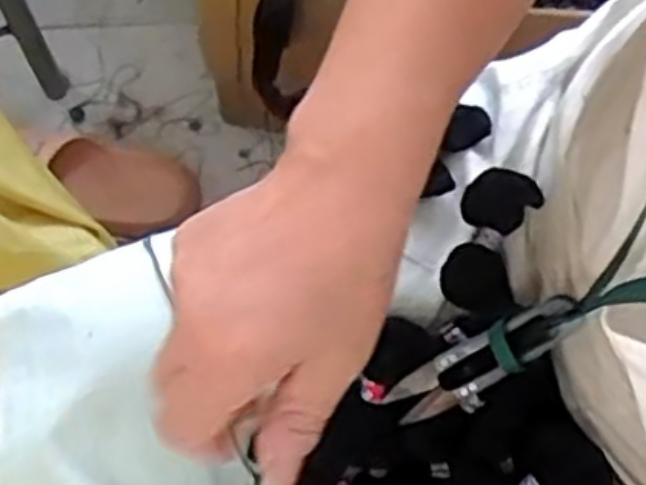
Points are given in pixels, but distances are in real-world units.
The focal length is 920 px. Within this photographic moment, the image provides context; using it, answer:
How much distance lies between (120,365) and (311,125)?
16.5 centimetres

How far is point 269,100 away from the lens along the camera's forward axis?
731 millimetres

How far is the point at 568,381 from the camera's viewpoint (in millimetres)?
431

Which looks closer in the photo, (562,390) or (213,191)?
(562,390)

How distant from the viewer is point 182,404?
33.8 cm

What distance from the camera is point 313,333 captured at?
13.10 inches

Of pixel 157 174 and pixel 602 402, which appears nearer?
pixel 602 402

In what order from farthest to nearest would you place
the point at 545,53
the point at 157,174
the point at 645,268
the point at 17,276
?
the point at 157,174, the point at 17,276, the point at 545,53, the point at 645,268

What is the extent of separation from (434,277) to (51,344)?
0.624ft

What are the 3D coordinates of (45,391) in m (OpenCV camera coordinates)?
(-0.135, 0.072, 0.448)

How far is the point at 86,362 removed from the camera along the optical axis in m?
0.442

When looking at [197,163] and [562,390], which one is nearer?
[562,390]

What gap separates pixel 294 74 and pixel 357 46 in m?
0.423

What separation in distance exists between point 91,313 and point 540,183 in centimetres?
23.0

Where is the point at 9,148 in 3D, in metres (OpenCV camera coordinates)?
(-0.246, -0.074, 0.715)

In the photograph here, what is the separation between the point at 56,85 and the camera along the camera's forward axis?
1.015 metres

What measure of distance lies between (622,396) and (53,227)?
474 mm

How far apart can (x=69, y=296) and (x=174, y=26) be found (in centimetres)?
64.5

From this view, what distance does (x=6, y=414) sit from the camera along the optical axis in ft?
1.500

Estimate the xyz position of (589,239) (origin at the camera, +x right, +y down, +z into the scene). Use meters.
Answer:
(0.104, -0.001, 0.364)

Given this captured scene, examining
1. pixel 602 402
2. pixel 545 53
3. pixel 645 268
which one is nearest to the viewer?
pixel 645 268

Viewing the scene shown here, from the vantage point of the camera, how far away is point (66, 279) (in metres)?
0.472

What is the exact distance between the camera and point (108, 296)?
45.2cm
